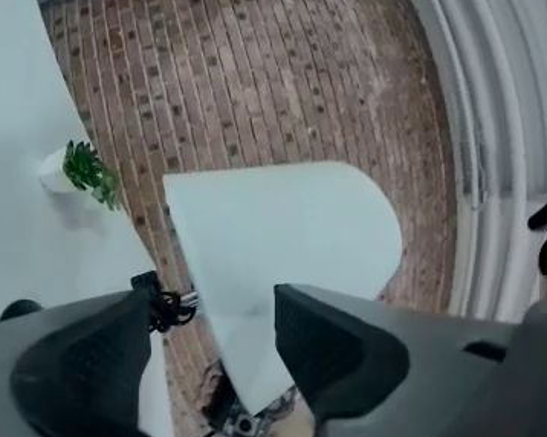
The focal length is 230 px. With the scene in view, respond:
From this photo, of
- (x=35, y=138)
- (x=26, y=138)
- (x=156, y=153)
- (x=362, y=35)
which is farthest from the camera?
(x=362, y=35)

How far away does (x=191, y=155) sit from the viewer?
2.645ft

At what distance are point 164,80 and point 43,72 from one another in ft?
1.872

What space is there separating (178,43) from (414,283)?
1850mm

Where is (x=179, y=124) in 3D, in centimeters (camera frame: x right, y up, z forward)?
(-34.6, 35.2, 76.4)

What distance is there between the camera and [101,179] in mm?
308

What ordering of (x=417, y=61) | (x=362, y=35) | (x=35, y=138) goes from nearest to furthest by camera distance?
1. (x=35, y=138)
2. (x=362, y=35)
3. (x=417, y=61)

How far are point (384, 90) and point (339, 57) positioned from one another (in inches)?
12.13

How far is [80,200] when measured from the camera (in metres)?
0.315

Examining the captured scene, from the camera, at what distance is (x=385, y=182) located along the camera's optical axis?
1184 mm

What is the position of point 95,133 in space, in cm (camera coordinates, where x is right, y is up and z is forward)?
(-65.7, 30.3, 65.0)

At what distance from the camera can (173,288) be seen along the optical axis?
35.06 inches

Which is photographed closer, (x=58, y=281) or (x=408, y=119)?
(x=58, y=281)

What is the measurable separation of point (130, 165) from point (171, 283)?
19.93 inches

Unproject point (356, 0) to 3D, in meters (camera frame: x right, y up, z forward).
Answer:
(0.539, 1.145, 0.939)

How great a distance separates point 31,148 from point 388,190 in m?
1.375

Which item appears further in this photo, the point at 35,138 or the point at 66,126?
the point at 66,126

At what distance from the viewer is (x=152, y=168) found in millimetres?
762

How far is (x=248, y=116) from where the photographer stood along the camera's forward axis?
0.855 metres

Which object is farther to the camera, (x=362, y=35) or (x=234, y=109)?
(x=362, y=35)

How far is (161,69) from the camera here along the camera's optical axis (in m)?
0.688

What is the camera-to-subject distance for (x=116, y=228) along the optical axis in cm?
48.5

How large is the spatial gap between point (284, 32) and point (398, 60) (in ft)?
2.348
